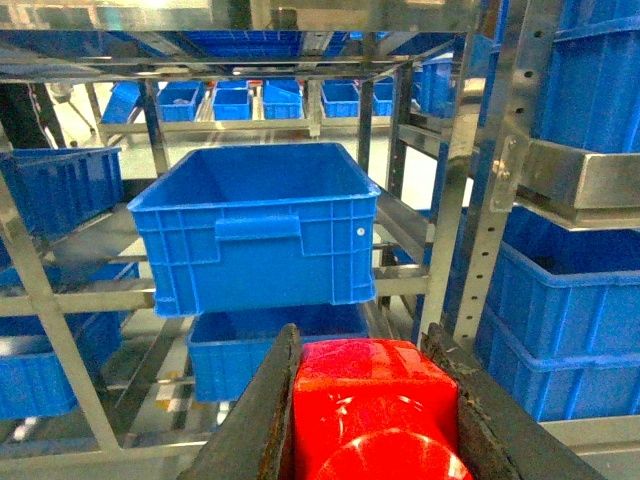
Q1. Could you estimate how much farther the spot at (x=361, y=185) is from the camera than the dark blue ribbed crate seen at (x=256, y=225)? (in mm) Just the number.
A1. 110

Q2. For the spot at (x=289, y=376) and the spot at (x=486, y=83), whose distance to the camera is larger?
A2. spot at (x=486, y=83)

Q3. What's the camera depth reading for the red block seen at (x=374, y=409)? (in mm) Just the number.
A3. 71

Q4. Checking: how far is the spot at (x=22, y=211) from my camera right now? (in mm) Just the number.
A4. 594

